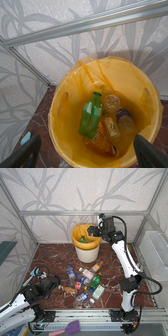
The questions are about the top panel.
From the jaws, how far left or right is the green bottle at column 91, row 116 in millimeters? -> right: 21
Relative to where the hand is now, is the orange liner at column 122, row 75 left or right? -> right
How far must you still advance to be level with the orange liner at column 122, row 75 in millimeters? Digits only. -> 217
Depth to the green bottle at column 91, row 116, please. In millimeters, please. Digits only. -> 319
